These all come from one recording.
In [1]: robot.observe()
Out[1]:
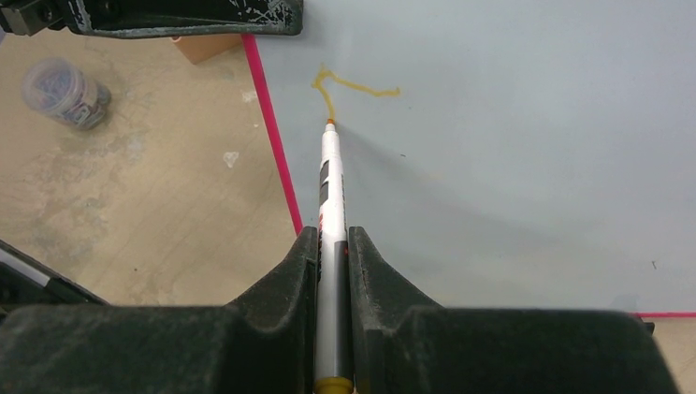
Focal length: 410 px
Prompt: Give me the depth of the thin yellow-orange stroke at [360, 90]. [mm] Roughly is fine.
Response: 192

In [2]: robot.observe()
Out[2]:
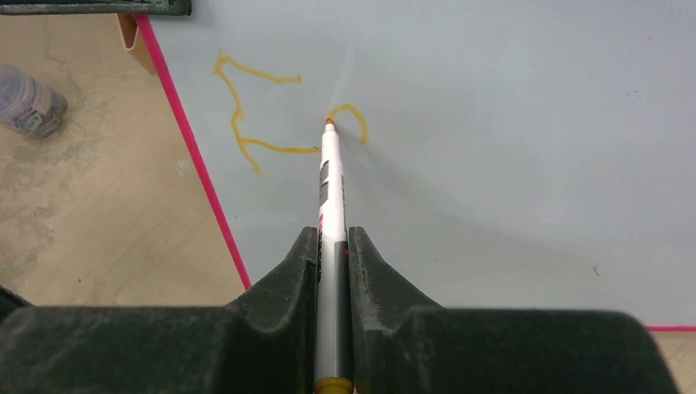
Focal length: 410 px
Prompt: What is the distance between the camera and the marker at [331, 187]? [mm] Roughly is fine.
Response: 156

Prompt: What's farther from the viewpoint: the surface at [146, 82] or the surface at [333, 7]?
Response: surface at [146, 82]

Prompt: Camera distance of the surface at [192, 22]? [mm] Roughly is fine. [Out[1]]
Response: 157

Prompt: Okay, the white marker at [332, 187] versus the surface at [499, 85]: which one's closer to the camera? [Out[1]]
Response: white marker at [332, 187]

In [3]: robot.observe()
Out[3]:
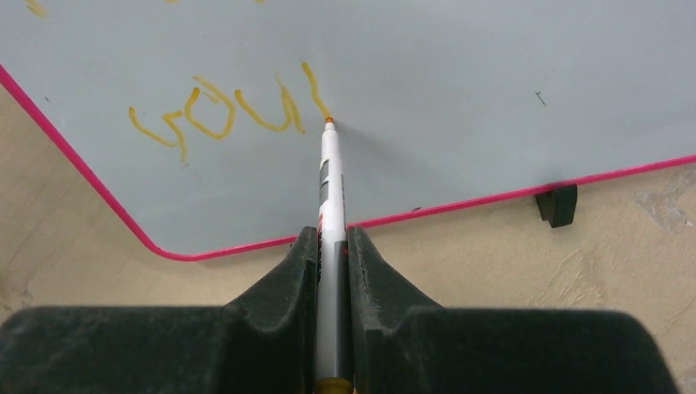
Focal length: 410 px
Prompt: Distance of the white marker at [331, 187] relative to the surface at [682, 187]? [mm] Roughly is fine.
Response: 243

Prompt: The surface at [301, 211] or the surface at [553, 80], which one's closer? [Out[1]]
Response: surface at [553, 80]

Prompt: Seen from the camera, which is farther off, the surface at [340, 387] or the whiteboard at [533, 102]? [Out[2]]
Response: whiteboard at [533, 102]

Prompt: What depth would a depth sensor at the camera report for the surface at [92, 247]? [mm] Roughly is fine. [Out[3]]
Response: 303

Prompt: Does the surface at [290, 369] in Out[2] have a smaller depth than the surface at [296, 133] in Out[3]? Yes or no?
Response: yes

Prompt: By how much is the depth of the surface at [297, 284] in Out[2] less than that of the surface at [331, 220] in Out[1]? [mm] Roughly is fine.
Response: 54

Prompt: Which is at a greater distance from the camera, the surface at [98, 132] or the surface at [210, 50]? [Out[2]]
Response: surface at [98, 132]

